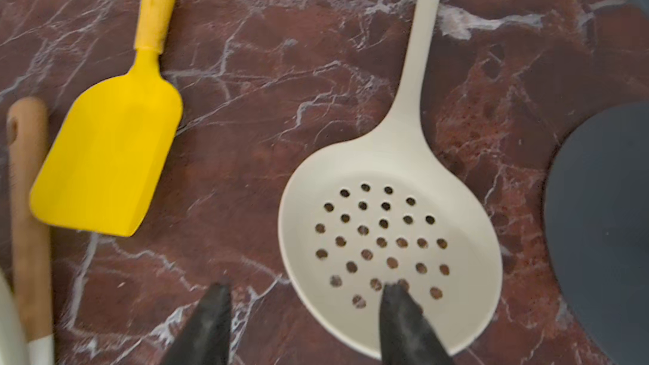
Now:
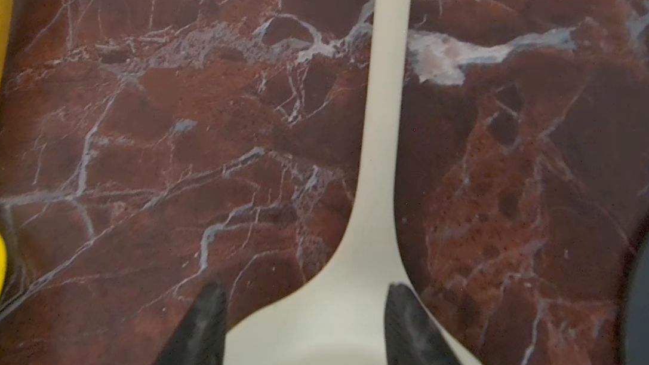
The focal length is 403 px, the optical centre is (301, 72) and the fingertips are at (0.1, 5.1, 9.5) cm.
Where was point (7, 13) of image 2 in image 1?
out of view
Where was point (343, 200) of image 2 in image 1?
[388, 97]
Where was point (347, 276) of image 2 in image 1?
[387, 136]
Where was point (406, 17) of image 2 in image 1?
out of view
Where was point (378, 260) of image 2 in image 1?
[408, 130]
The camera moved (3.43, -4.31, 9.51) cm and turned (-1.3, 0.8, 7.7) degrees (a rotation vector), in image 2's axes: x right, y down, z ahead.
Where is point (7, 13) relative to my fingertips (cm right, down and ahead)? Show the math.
Same point in image 1: out of view, so can't triangulate
Estimated depth: about 17.6 cm
Right of the camera: about -12.9 cm
Down from the camera: about -2.4 cm
Offset = (right, down, depth) - fingertips = (-12.9, -2.4, 17.6) - (0.1, 5.1, 9.5) = (-13.0, -7.5, 8.1) cm
Between the fingers? no
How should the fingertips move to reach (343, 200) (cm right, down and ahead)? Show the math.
Same point in image 1: (388, 97)
Lens distortion: small
Without the rotation = (388, 97) rotated by (1.3, -0.8, -7.7) degrees = (384, 76)
Disparity in y = 76 - 200 = -124 px
Pixels from centre = 76 - 72 = 4 px
Depth = (focal length * move down - pixels from centre * move ahead) / disparity = (403 * (-4.31) - 4 * 9.51) / (-124) = (-1736.93 - 38.04) / (-124) = -1774.97 / (-124) = 14.3 cm
Right of the camera: about 1.5 cm
Down from the camera: about 4.3 cm
Offset = (right, down, depth) - fingertips = (1.5, 4.3, 14.3) - (0.1, 5.1, 9.5) = (1.4, -0.8, 4.8) cm
Between the fingers? no
